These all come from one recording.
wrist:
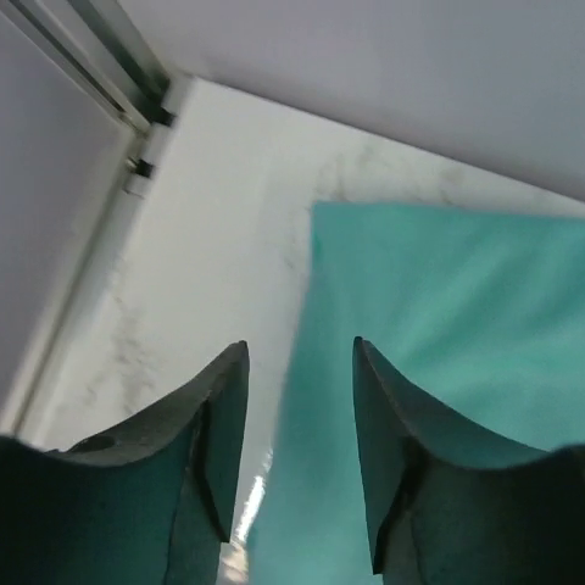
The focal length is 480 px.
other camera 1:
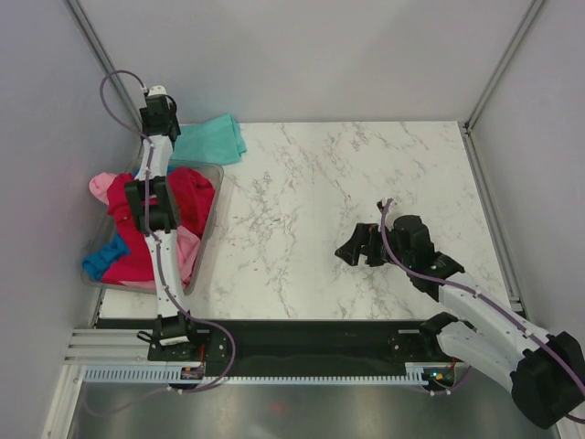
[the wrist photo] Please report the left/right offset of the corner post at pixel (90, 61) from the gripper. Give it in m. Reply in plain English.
I need to move sideways to line up with the corner post at pixel (90, 61), and the move is 0.095 meters left.
